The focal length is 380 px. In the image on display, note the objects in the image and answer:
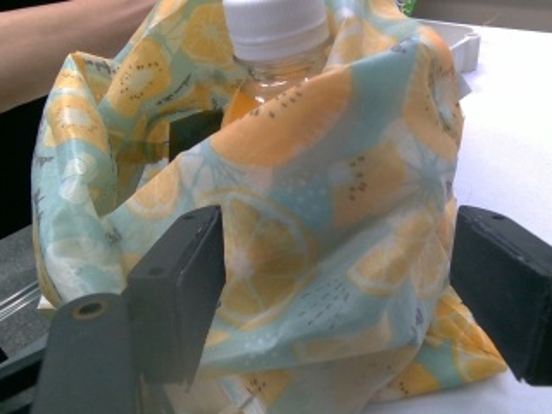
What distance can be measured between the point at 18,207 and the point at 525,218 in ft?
5.37

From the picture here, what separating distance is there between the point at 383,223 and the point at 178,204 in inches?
2.68

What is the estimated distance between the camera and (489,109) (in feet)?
1.09

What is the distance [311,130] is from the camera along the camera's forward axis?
108mm

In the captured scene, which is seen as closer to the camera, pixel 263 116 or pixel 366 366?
pixel 263 116

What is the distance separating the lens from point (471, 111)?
0.34 metres

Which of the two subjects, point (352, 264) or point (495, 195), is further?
point (495, 195)

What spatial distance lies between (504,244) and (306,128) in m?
0.06

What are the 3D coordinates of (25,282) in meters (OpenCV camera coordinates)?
(-0.900, 0.271, 1.416)

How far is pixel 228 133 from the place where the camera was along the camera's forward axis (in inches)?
4.50

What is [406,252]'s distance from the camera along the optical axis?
118 mm

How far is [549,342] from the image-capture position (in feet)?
0.22

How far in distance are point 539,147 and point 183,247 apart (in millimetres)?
304

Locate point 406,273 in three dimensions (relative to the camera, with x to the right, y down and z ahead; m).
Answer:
(0.043, 0.022, 0.121)

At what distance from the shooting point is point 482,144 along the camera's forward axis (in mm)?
296

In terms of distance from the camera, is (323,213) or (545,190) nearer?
(323,213)

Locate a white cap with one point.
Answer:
[275, 26]

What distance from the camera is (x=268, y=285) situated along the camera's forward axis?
128mm
